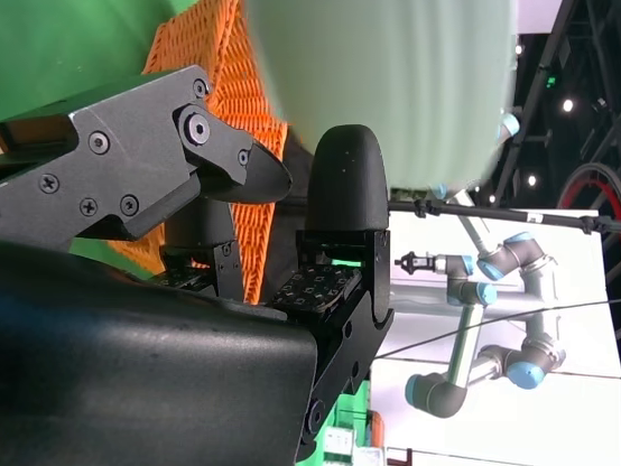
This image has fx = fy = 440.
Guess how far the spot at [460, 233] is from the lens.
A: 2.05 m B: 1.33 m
A
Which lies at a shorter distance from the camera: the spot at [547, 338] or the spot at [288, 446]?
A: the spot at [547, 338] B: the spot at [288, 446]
B
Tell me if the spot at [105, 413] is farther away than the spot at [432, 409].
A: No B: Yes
A
